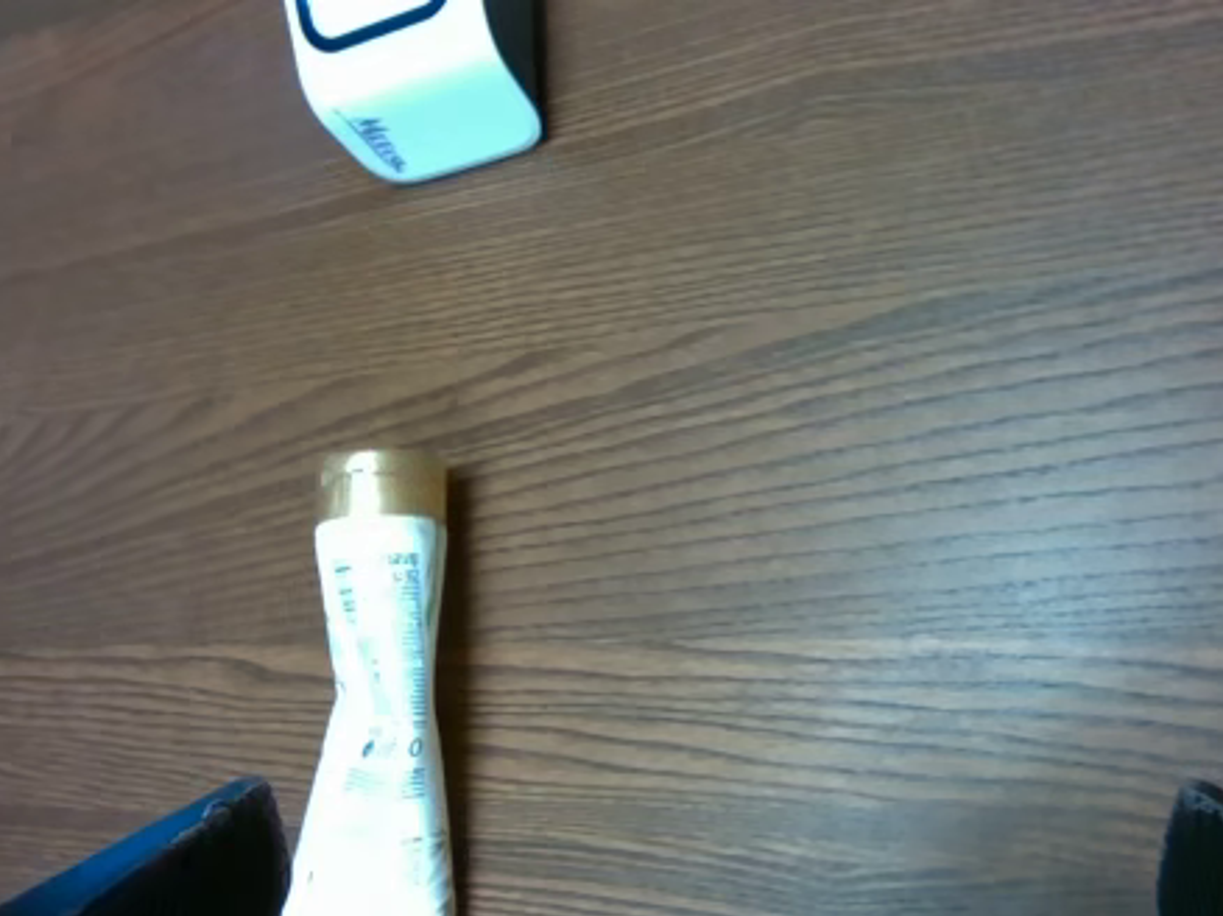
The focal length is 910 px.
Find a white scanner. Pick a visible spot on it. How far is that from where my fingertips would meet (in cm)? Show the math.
Where the fingertips would meet: pixel (715, 831), depth ≈ 9.5 cm
White scanner: pixel (420, 68), depth ≈ 35.3 cm
Ahead = object depth − fingertip depth = 35.3 − 9.5 = 25.8 cm
Right of the fingertips ≈ -11.6 cm
Down from the fingertips ≈ -20.3 cm
Straight-line distance = √(ahead² + right² + down²) = √(25.8² + (-11.6)² + (-20.3)²) = 34.8 cm
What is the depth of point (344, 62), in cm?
35.8
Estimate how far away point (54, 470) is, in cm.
46.0
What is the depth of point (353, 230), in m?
0.424
